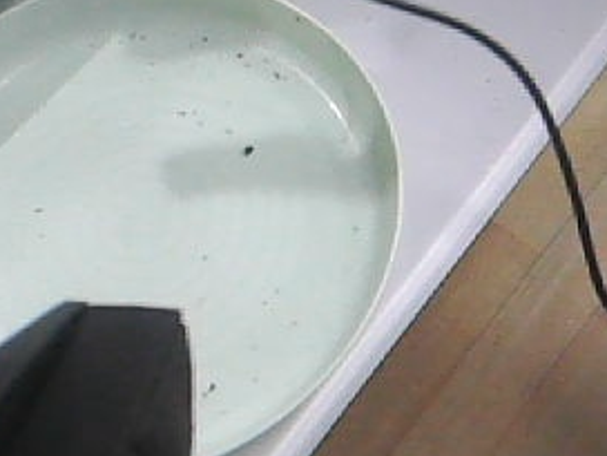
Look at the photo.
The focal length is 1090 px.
[request] Taking depth into account, what's the distance between the surface at (418, 39) and the surface at (309, 390)?
[reply] 0.146 m
[request] In terms of distance from the camera, by what margin does the surface at (456, 307) exceed the surface at (226, 428)?
[reply] 0.814 m
[request] Depth to the surface at (309, 390), please.
[reply] 0.346 m
